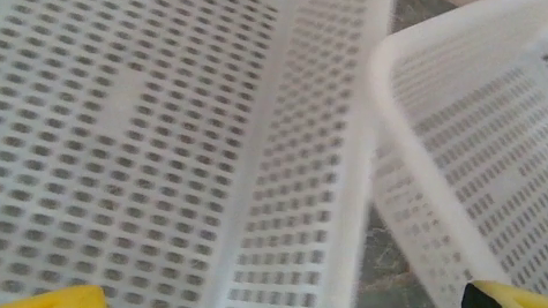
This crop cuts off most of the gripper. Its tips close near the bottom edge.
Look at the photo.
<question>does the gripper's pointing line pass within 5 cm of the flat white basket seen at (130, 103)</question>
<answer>No.</answer>
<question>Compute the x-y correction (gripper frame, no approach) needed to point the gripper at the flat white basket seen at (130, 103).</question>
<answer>0.100 m to the left and 0.038 m down.</answer>
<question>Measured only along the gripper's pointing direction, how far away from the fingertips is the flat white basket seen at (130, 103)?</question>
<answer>0.210 m.</answer>
